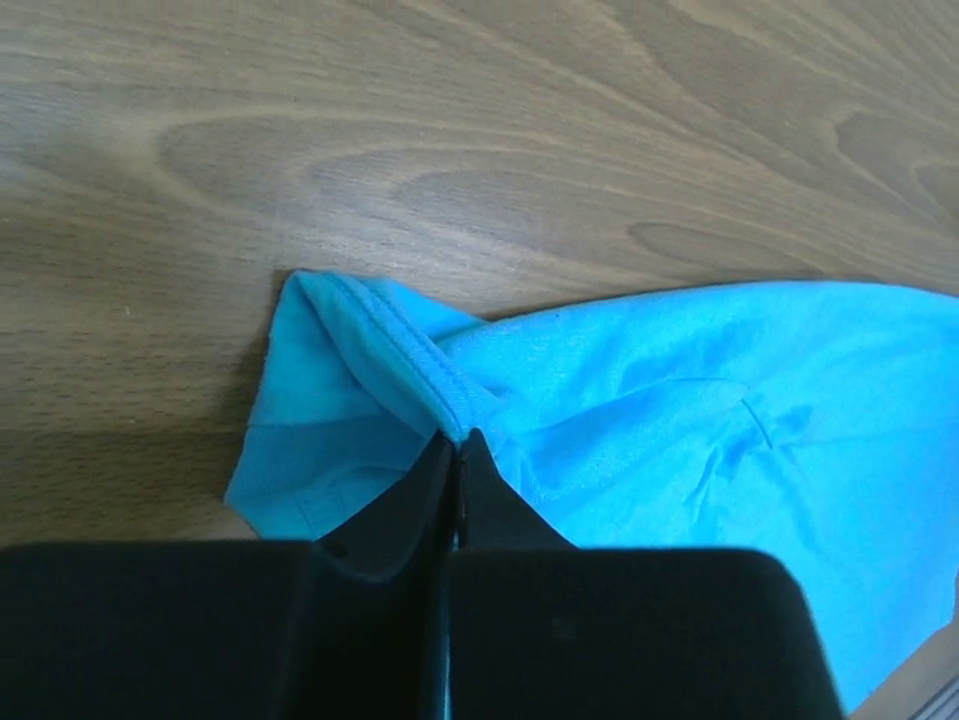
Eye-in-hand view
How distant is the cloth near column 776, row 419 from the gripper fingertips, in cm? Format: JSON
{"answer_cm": 21.4}
